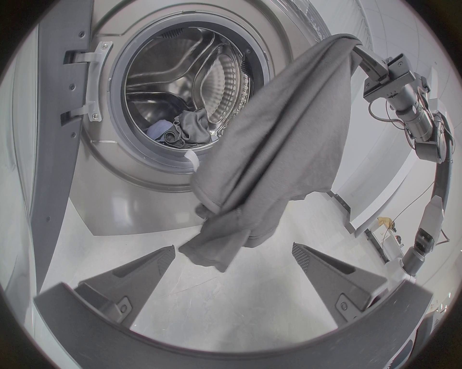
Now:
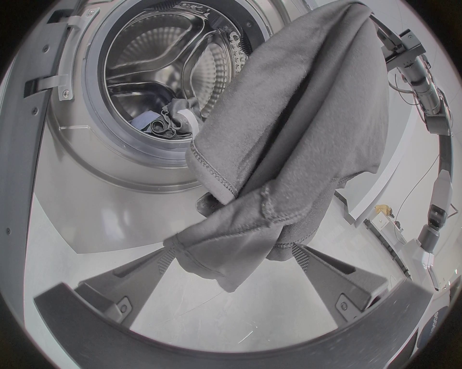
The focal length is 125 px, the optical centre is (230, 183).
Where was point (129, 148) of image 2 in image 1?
[148, 159]
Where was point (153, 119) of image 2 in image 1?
[166, 130]
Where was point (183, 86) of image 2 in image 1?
[194, 96]
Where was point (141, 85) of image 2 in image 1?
[155, 94]
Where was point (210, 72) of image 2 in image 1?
[220, 79]
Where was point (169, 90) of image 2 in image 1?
[181, 100]
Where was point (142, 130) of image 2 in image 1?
[157, 139]
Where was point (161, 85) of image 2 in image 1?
[173, 95]
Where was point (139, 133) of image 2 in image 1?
[155, 143]
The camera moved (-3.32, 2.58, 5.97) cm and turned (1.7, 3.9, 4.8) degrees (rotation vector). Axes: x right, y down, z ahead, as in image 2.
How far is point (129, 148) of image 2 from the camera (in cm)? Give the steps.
Match in image 1: (148, 159)
Lens distortion: too large to triangulate
Estimated depth: about 15.7 cm
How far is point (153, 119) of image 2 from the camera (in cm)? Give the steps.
Match in image 1: (166, 130)
Lens distortion: too large to triangulate
Estimated depth: about 25.5 cm
